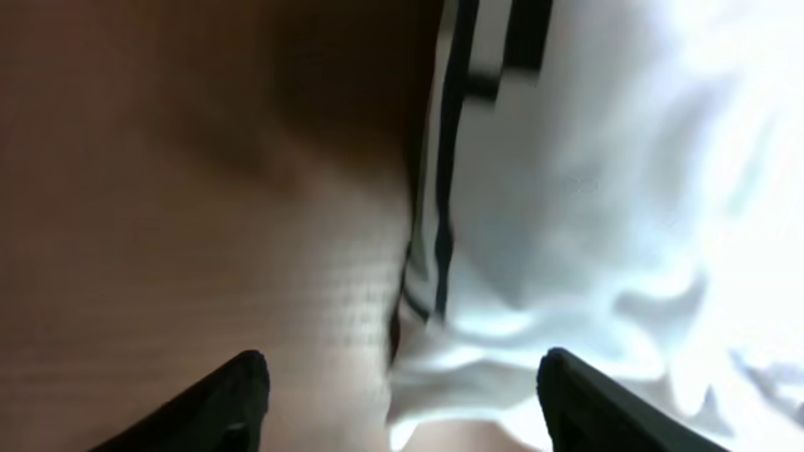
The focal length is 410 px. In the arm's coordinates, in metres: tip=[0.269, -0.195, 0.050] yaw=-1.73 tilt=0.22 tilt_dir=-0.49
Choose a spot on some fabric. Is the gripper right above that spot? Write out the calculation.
Fabric: at (607, 246)
Going straight down, the gripper lands at: (390, 275)
Gap right in the image: about 0.080 m
Gap up in the image: about 0.013 m
Image right, in the arm's axes = (cos(yaw), sin(yaw)) = (cos(-1.73), sin(-1.73)) = (-0.159, -0.987)
Image up, in the arm's axes = (-sin(yaw), cos(yaw)) = (0.987, -0.159)
Move = gap right * image right + gap up * image up = 0.080 * (-0.159, -0.987) + 0.013 * (0.987, -0.159) = (0.000, -0.081) m
Target = tip + move = (0.269, -0.195) + (0.000, -0.081) = (0.269, -0.276) m
Length of the move = sqrt(0.000^2 + (-0.081)^2) = 0.081 m
Lined up (within 0.02 m)? 0.081 >= 0.02, so no
